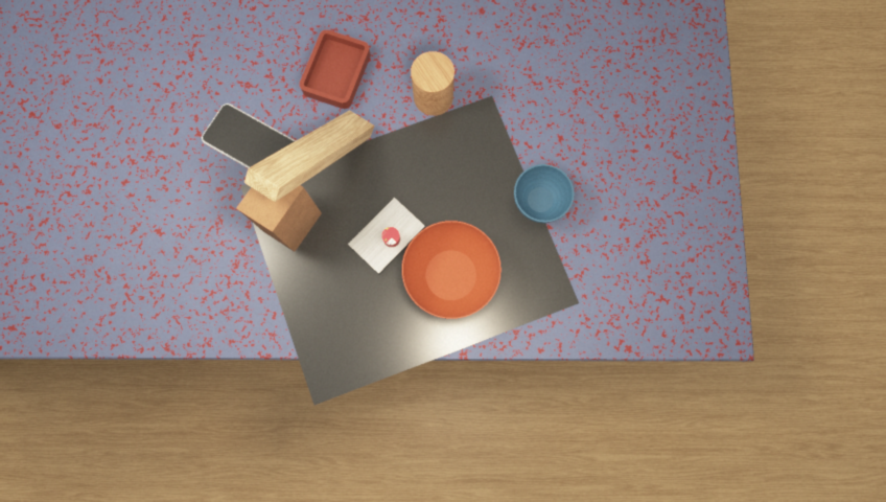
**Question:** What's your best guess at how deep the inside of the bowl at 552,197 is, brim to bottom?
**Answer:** around 3.7 centimeters

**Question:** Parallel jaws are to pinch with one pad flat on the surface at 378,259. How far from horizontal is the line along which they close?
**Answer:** around 90°

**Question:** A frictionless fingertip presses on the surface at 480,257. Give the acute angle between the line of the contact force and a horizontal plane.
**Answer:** around 41°

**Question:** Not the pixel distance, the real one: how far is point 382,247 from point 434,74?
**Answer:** around 25.2 centimeters

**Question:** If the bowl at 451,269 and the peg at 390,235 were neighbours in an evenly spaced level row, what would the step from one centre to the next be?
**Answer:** around 9.9 centimeters

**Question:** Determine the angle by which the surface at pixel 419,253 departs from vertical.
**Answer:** around 36°

